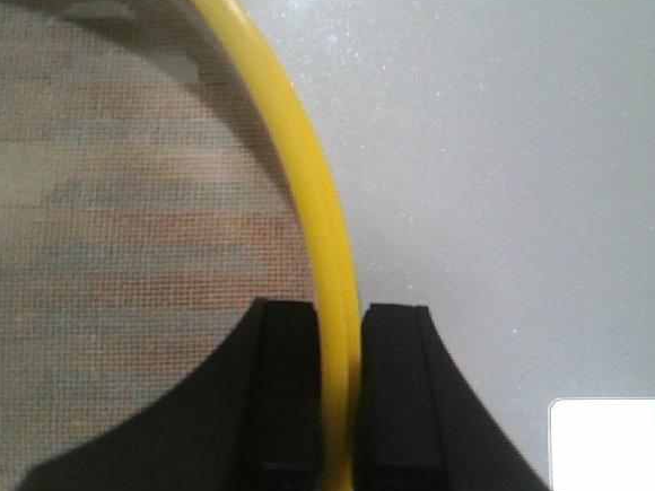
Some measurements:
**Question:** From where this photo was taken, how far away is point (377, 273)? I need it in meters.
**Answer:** approx. 0.164 meters

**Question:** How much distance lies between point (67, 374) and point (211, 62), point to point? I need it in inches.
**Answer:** approx. 3.4 inches

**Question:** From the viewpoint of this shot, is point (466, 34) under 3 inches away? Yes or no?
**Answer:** no

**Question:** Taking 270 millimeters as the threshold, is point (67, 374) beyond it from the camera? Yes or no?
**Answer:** no

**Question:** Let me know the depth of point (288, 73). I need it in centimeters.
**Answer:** approx. 16.7 centimeters

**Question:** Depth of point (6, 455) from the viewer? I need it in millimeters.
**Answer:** approx. 143 millimeters

